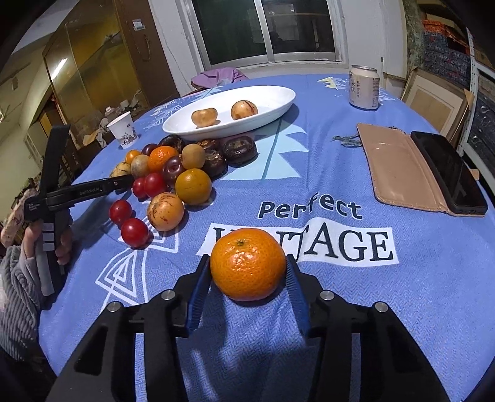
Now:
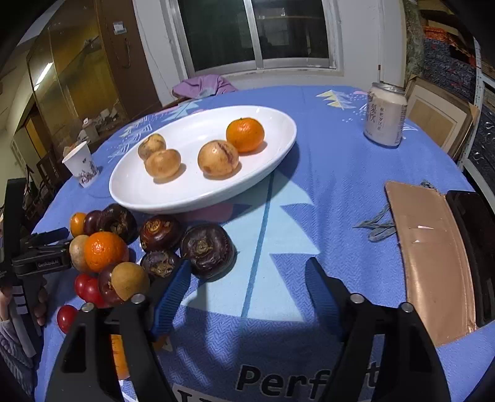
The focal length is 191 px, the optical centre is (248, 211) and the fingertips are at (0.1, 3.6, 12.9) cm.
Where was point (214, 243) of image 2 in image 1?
[245, 142]
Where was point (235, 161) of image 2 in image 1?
[256, 111]
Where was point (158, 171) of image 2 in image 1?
[202, 120]
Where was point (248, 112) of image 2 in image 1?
[262, 88]
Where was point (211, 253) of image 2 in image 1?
[243, 147]
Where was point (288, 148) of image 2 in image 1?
[288, 102]
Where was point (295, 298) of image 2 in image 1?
[295, 168]
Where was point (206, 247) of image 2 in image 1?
[240, 145]
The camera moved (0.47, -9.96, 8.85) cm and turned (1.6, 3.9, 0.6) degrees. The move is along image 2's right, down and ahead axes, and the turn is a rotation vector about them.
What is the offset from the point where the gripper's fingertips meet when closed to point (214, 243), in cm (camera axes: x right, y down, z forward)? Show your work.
Same point in image 1: (245, 142)
Lens distortion: small
Without the rotation = (245, 142) rotated by (-1.6, -3.9, -0.6) degrees = (231, 148)
Shift in y = 148 - 243 = -95 px
Pixels from centre = 148 - 211 = -63 px
Depth = (focal length * move down - pixels from centre * move ahead) / shift = (191 * (-9.96) - (-63) * 8.85) / (-95) = (-1902.36 - (-557.55)) / (-95) = -1344.81 / (-95) = 14.2 cm
Right of the camera = (x - centre x) * depth / focal length = (214 - 248) * 14.2 / 191 = -2.5 cm
Down from the camera = (y - centre y) * depth / focal length = (243 - 211) * 14.2 / 191 = 2.4 cm
Offset = (right, down, depth) - fingertips = (-2.5, 2.4, 14.2) - (0.1, 3.6, 12.9) = (-2.6, -1.2, 1.3) cm
If I closed now, would that point be between the fingertips? maybe
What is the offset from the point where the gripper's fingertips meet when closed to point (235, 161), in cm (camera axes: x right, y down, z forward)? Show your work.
Same point in image 1: (256, 111)
Lens distortion: too large to triangulate
Estimated depth ≈ 19.5 cm
Right of the camera = (x - centre x) * depth / focal length = (235 - 248) * 19.5 / 191 = -1.3 cm
Down from the camera = (y - centre y) * depth / focal length = (161 - 211) * 19.5 / 191 = -5.1 cm
Offset = (right, down, depth) - fingertips = (-1.3, -5.1, 19.5) - (0.1, 3.6, 12.9) = (-1.4, -8.7, 6.6) cm
If I closed now, would that point be between the fingertips? no
